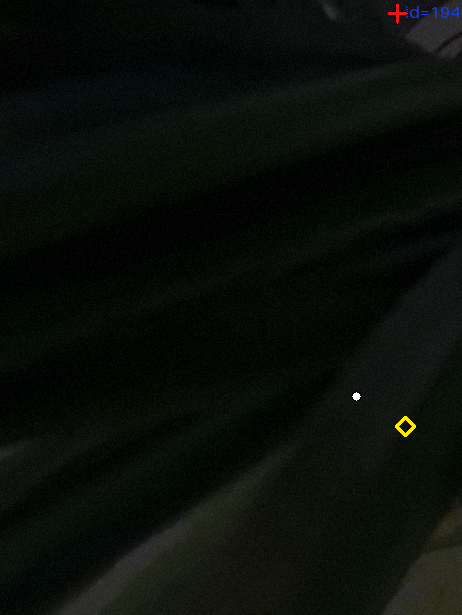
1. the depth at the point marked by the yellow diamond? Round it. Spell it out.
Six centimetres.
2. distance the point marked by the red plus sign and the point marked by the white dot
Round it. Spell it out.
Four centimetres.
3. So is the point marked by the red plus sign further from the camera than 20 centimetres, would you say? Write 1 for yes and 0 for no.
0
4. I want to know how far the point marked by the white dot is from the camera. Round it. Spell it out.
Six centimetres.
